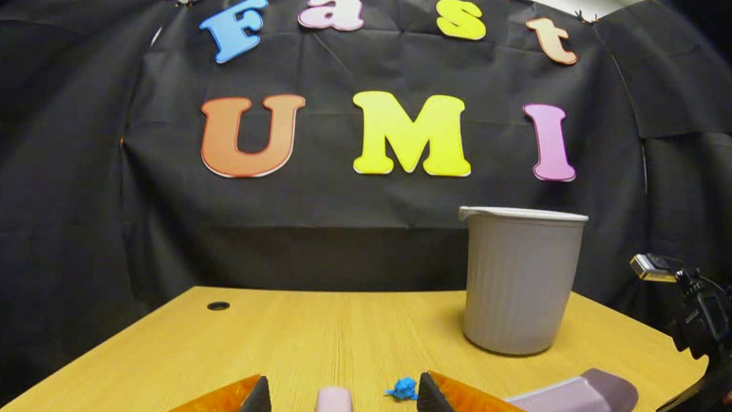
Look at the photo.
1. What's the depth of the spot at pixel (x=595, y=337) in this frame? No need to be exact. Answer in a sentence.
It's roughly 14 in from the lens.
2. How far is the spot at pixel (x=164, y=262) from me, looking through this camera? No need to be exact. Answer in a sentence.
It's about 28 in away.
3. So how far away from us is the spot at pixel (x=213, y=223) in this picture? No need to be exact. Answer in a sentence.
Its depth is about 28 in.
